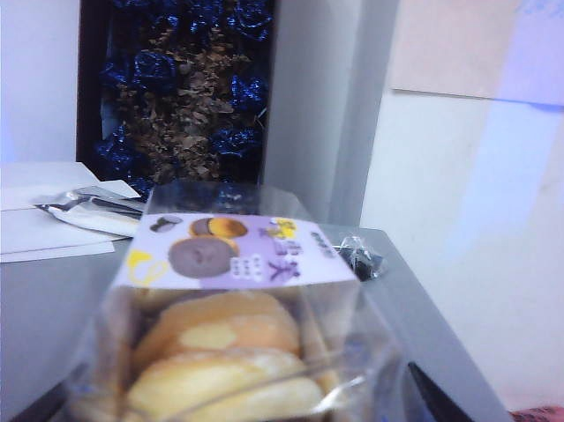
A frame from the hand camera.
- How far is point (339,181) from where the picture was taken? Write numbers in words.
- fifty-nine centimetres
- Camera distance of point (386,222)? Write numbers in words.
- forty-five centimetres
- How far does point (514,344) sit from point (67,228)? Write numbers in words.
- fifty-three centimetres
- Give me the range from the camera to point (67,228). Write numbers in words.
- twenty-six centimetres
